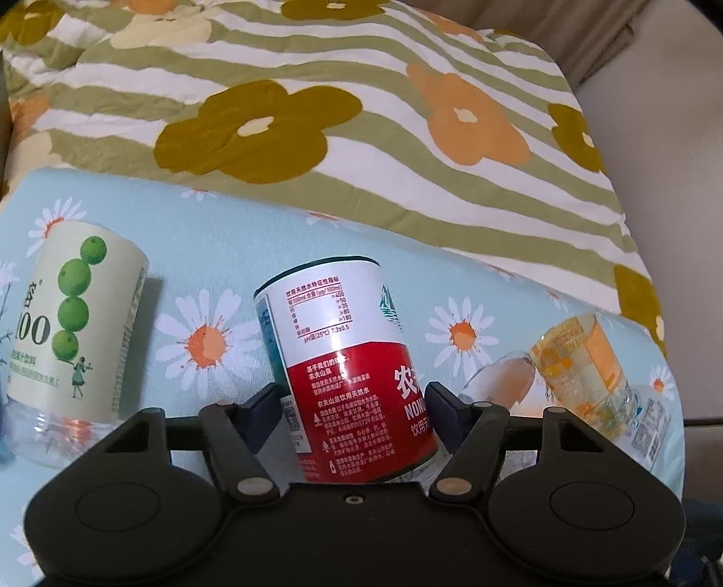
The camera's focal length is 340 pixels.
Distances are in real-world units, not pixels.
Query: How far is the spot at pixel (284, 91) away from the spot at pixel (323, 233)? A rough figure will do.
Result: 41 cm
Query: distance from camera to the spot at pixel (284, 91)? A rough figure will do.
Result: 45 cm
Query: Where along the depth axis is the spot at pixel (302, 79), counting from the camera? A rough figure will do.
Result: 46 cm
Query: How far off is the spot at pixel (255, 169) from whoever took this picture? A rough figure will do.
Result: 40 cm
Query: is the camera less than 11 cm away from the spot at pixel (323, 233)
Answer yes or no.
Result: no
